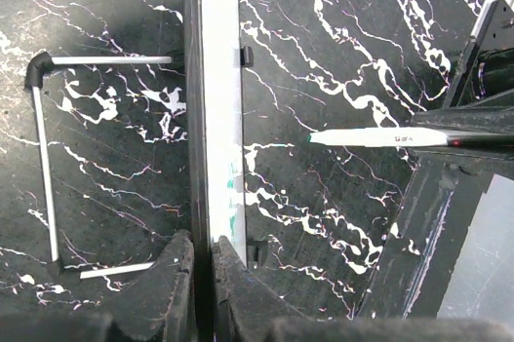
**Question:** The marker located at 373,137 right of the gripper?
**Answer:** yes

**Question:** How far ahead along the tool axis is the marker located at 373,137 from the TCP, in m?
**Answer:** 0.076

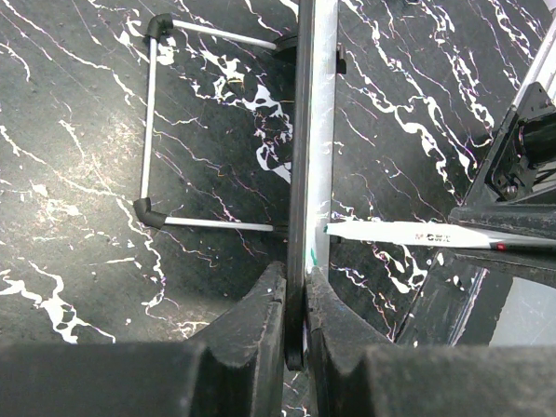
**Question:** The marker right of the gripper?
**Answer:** yes

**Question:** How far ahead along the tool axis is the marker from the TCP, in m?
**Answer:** 0.024

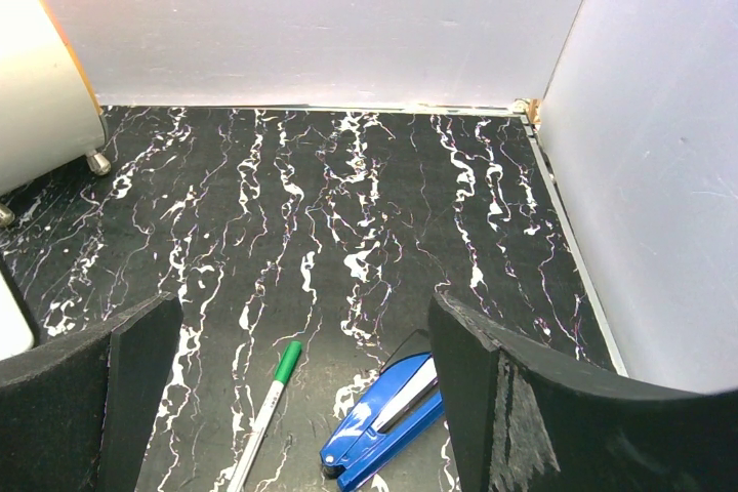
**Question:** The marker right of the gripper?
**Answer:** no

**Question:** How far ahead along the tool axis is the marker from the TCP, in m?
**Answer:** 0.110

